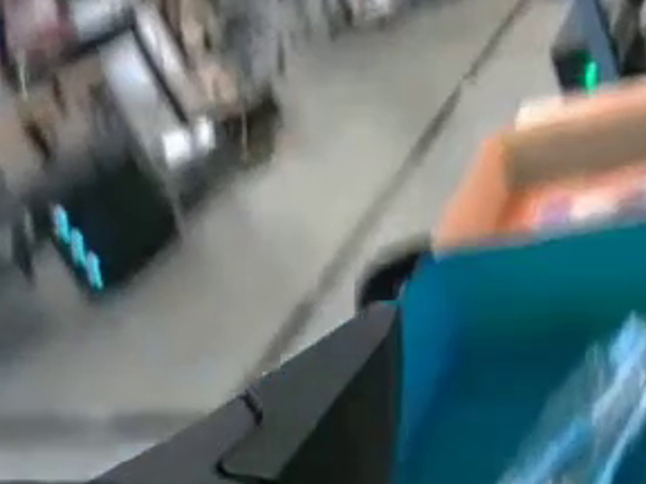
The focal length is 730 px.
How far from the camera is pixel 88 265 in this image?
340.7cm

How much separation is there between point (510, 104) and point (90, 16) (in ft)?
7.156

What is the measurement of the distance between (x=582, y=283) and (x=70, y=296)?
349.1cm

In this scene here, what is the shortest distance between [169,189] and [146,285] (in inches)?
33.65

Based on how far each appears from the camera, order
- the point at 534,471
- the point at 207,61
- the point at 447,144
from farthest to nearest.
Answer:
the point at 207,61, the point at 447,144, the point at 534,471

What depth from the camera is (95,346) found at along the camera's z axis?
3.064m

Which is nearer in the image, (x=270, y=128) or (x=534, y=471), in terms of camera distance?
(x=534, y=471)

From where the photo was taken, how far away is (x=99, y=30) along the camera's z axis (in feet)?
13.078

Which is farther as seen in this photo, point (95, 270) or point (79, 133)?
point (79, 133)

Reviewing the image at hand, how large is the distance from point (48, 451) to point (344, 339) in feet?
8.631

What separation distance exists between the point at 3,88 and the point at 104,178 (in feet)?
2.519

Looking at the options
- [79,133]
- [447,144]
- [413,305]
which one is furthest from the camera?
[79,133]

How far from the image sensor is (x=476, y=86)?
3780 mm

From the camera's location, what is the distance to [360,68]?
16.838 feet

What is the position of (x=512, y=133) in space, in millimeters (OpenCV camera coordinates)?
(163, -94, 608)

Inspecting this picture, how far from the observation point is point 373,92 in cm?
449.8

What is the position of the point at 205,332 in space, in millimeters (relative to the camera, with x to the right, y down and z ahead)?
(-398, 320, 2727)

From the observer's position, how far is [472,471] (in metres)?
0.378

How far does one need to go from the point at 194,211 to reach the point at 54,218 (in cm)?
80.2

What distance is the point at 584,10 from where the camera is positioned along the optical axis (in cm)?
151.4

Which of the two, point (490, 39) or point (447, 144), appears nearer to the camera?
point (447, 144)

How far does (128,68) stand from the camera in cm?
448.1

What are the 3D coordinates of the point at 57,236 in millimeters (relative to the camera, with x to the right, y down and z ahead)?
(-1091, -27, 3371)
